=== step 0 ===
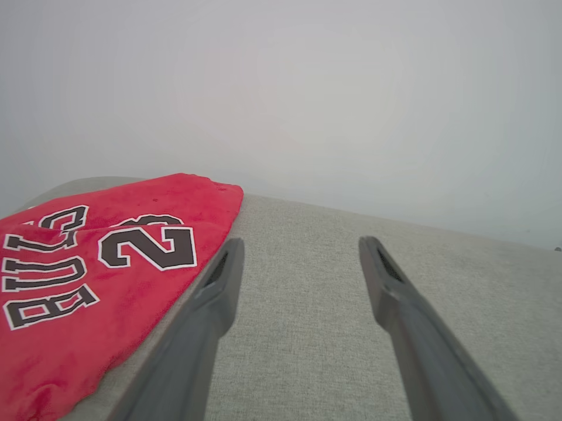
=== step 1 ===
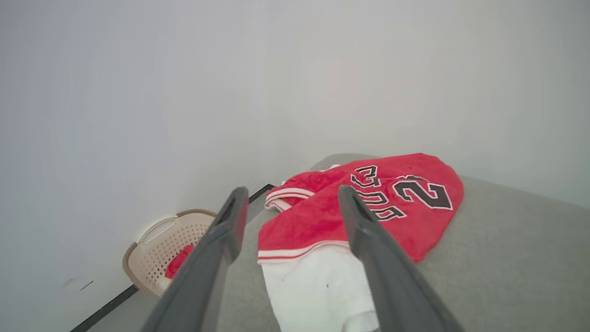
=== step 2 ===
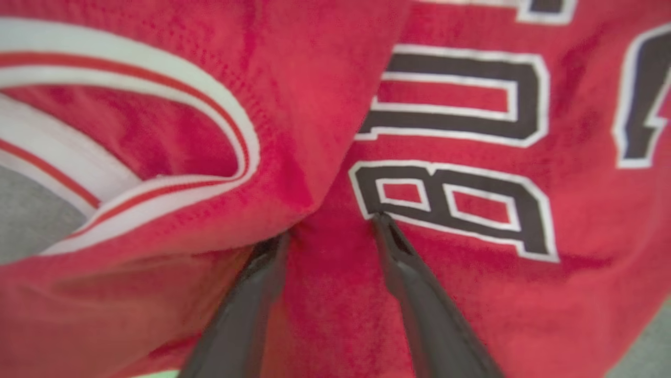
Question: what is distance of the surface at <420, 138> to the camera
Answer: Roughly 82 mm.

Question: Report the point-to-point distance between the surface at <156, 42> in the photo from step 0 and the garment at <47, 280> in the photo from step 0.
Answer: I'd say 376 mm.

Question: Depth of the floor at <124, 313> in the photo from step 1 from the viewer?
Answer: About 631 mm.

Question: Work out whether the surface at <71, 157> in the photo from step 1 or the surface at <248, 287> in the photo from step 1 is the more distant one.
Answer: The surface at <71, 157> in the photo from step 1, it's more distant.

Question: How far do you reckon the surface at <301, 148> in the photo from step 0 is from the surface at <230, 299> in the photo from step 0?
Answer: That's roughly 466 mm.

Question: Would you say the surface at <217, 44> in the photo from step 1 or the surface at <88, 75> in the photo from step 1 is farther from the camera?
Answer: The surface at <217, 44> in the photo from step 1 is the more distant one.

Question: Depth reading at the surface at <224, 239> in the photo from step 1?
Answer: Close to 78 mm.

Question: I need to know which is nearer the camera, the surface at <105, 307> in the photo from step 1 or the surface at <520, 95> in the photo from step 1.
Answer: Closer: the surface at <520, 95> in the photo from step 1

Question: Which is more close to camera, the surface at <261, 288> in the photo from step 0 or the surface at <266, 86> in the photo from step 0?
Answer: It looks like the surface at <261, 288> in the photo from step 0 is nearer.

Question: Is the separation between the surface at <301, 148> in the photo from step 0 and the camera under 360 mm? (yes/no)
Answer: No.

